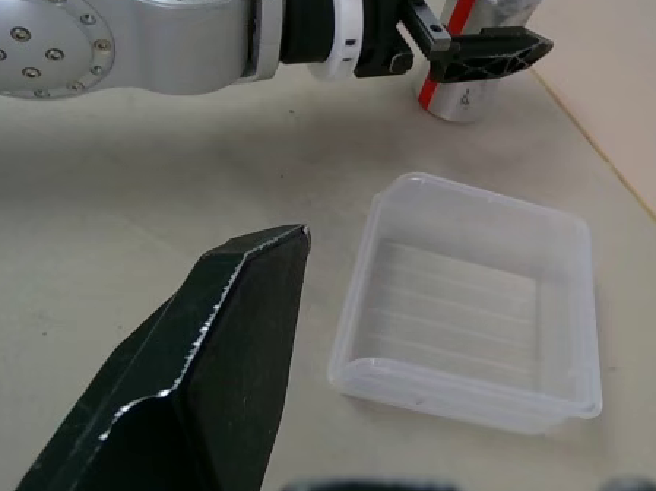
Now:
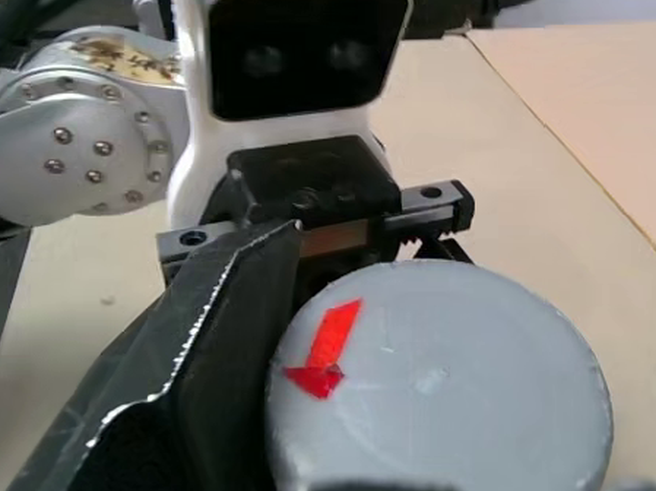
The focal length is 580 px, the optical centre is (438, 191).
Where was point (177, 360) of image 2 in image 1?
on the gripper
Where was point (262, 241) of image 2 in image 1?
on the gripper
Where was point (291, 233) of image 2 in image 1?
on the gripper
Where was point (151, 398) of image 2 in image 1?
on the gripper
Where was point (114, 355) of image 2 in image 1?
on the gripper
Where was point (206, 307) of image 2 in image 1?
on the gripper
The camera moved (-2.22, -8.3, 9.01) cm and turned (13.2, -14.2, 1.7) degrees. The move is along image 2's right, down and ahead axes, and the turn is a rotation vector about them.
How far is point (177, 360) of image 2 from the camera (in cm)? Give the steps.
In image 1: it moves with the camera, so can't triangulate
Depth by eye ≈ 6.0 cm
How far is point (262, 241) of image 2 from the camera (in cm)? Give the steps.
In image 1: it moves with the camera, so can't triangulate
Depth by eye ≈ 8.1 cm
